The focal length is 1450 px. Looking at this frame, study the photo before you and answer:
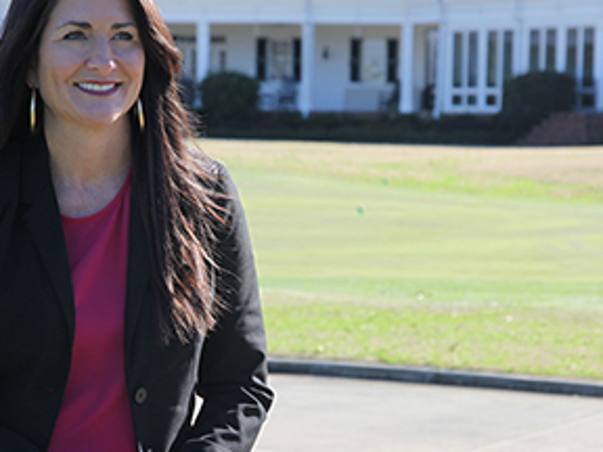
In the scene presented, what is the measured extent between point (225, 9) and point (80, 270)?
1952 inches

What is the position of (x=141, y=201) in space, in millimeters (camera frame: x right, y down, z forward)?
(-355, -53, 3219)

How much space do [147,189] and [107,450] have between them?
59cm

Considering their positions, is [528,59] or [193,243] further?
[528,59]

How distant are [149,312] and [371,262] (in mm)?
16991

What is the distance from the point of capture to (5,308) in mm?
3040

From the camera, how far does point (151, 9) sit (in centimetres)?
332

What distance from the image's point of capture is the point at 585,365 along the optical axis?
463 inches

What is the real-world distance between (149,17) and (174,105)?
0.73ft

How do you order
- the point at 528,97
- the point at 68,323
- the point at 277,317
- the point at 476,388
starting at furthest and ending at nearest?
the point at 528,97
the point at 277,317
the point at 476,388
the point at 68,323

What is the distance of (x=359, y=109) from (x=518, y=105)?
8958 millimetres

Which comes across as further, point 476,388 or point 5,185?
point 476,388

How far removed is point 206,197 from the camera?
131 inches

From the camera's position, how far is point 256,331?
133 inches

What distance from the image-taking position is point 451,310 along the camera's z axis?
14739 millimetres

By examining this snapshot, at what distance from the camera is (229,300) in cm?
332

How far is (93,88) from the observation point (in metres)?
3.28

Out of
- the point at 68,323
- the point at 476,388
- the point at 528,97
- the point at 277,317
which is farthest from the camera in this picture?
the point at 528,97

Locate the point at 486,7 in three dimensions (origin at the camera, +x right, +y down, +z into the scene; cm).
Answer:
(625, -738, 4931)

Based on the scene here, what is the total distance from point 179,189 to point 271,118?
46781 mm

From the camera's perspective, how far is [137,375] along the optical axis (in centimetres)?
308

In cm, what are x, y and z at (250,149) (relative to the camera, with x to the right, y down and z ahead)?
(-137, -203, 3870)

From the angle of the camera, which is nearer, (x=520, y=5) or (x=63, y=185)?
(x=63, y=185)
